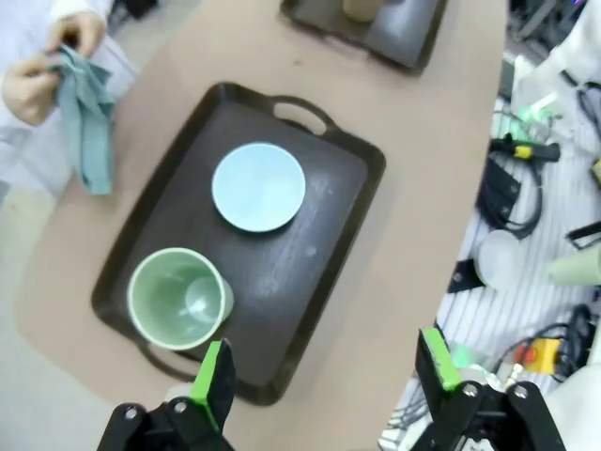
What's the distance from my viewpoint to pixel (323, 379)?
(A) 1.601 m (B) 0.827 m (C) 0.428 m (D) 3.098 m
(C)
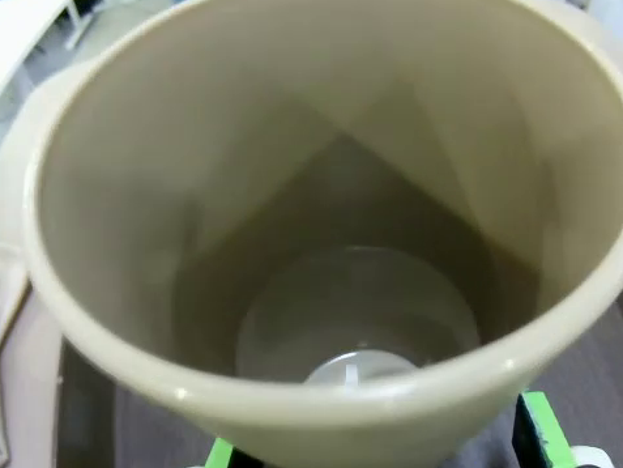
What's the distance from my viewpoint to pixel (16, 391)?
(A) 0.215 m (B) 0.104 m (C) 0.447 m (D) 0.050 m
(A)
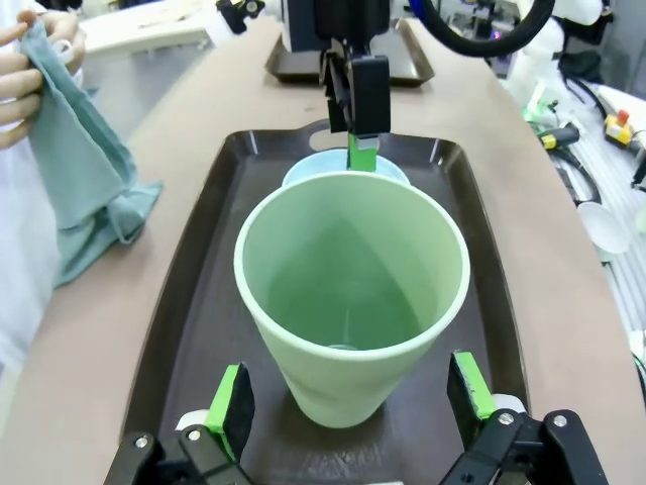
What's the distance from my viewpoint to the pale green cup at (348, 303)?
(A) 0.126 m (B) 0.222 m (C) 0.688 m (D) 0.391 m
(B)
